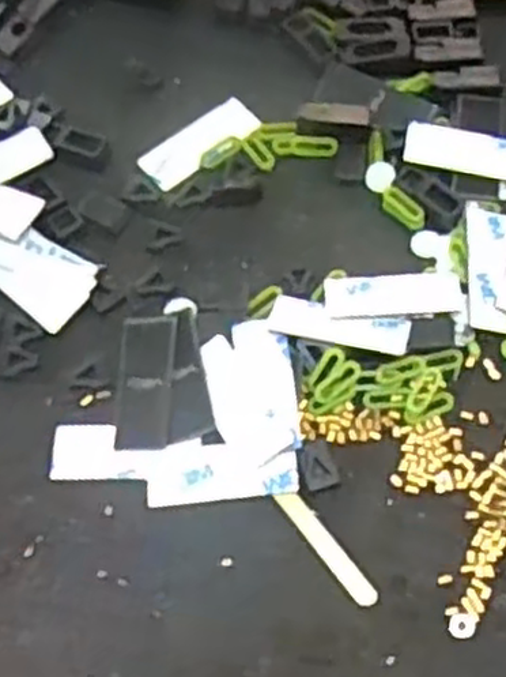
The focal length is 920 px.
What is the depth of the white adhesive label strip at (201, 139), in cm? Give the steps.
Edge pixels: (149, 178), (248, 108)
True size ≈ 5.0 cm
Size in pixels = √((248 − 149)² + (178 − 108)²) = 121 px
Distance from the camera = focal length × true size ÷ size in pixels = 920 × 5.0 ÷ 121 = 38.0 cm
